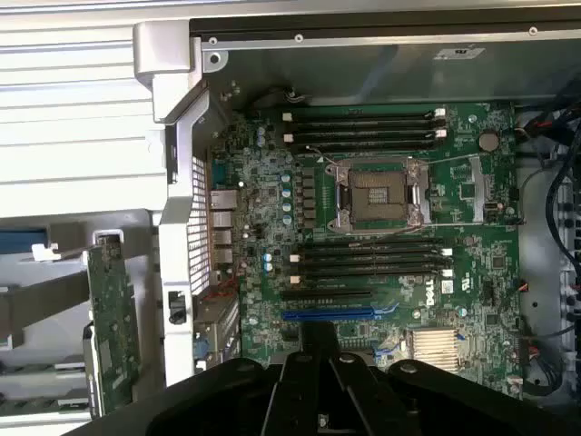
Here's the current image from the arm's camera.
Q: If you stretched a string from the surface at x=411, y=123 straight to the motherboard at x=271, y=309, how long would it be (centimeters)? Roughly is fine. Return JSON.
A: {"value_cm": 23}
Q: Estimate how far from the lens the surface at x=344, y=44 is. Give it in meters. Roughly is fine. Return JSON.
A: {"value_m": 0.23}
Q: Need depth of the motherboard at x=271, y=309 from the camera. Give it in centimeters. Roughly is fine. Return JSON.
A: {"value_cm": 36}
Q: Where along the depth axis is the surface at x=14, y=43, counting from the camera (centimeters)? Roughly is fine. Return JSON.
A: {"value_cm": 38}
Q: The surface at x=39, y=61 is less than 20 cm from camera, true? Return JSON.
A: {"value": false}
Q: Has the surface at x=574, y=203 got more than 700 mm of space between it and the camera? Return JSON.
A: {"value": false}
